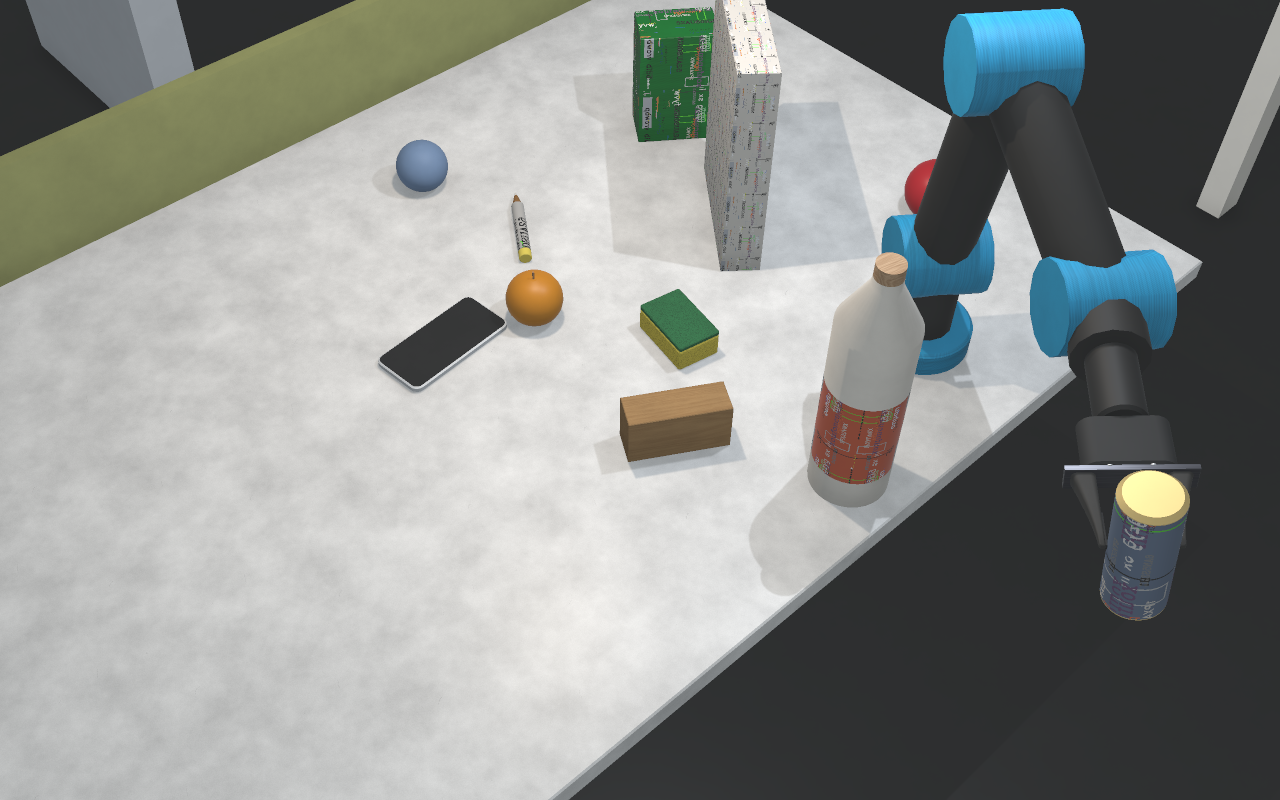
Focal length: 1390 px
How far back from the lens is the phone at 442,344, in meters? Just the number.
1.62

Need the closer of the can at 1143,544 and the ball at 421,165 to the camera.
can

Work out how far the sponge at 679,329 is from the camera's viewpoint. Answer in meters. Just the number.
1.60

Between the surface at 75,37 and the surface at 983,223, which is further from where the shot was taken?
surface at 75,37

Find the distance between the surface at 723,238 and the camera. Answer in meters. Just the number.
1.68

Has the surface at 915,36 got more than 4.4 meters of space between it and the camera? (yes/no)
No

Tell me the distance from the viewpoint to the surface at 926,71. Answer in meters. Just the number.
3.18

